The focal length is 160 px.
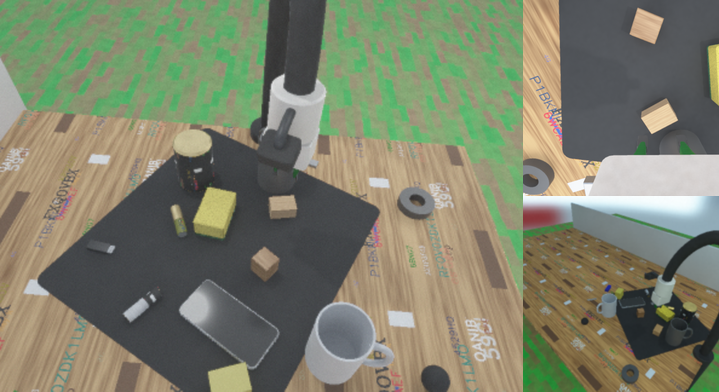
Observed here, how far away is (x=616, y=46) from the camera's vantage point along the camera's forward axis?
0.256 m

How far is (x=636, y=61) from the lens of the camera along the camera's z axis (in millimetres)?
258

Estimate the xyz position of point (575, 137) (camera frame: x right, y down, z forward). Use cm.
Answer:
(-8.1, 7.2, 32.0)

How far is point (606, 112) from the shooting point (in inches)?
11.60

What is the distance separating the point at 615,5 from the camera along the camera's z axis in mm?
238

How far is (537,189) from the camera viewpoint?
0.349 metres

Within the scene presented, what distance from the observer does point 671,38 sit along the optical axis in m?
0.238

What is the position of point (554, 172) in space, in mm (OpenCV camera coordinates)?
(-128, 149, 356)

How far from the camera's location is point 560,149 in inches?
13.19

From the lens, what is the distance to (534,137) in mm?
334

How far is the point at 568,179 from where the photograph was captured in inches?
14.06
